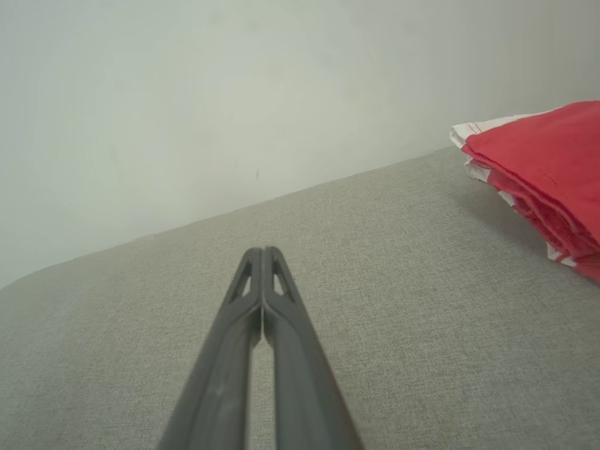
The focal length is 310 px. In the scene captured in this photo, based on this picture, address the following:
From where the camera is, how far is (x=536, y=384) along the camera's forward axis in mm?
164

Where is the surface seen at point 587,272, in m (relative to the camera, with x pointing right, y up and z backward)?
(0.188, -0.031, -0.205)

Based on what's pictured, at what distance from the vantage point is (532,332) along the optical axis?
187mm

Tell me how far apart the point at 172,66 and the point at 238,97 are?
125 mm

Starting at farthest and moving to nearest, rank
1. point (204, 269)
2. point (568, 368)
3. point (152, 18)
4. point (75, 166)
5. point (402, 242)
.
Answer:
point (75, 166) → point (152, 18) → point (204, 269) → point (402, 242) → point (568, 368)

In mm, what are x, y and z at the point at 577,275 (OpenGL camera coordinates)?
(186, -34, -210)

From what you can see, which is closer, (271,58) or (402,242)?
(402,242)

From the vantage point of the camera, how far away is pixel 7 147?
0.598 metres

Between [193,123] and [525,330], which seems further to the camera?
[193,123]

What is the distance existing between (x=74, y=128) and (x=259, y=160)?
378 millimetres

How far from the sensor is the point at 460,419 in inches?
6.32

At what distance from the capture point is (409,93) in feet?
1.826

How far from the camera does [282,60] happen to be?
53.3 cm

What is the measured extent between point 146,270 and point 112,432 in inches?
8.45

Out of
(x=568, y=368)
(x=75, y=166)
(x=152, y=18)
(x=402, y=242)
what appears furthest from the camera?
(x=75, y=166)

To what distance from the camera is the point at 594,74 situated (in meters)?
0.540

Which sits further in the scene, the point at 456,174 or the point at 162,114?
the point at 162,114

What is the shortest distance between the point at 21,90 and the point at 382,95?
68.0cm

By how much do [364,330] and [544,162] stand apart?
0.546ft

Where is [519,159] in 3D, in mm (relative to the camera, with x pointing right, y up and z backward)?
(153, 45, -226)

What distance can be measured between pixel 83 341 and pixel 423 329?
328mm

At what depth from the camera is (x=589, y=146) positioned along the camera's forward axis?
215 millimetres

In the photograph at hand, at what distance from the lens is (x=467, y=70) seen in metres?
0.541
